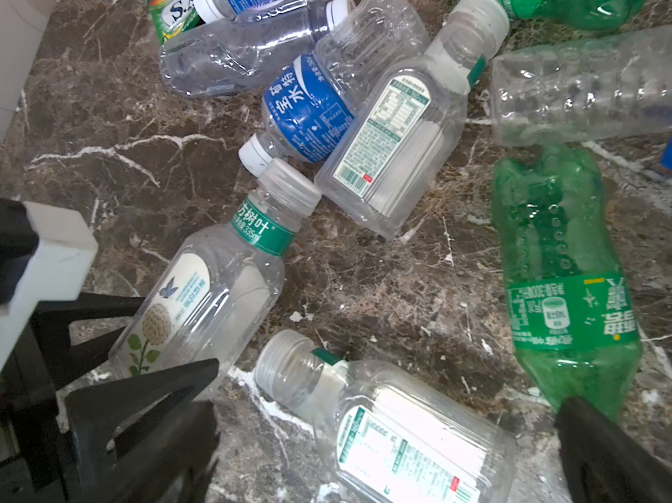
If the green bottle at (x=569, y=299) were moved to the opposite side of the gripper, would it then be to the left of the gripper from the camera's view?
Yes.
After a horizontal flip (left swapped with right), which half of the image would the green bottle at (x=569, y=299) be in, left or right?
Left.
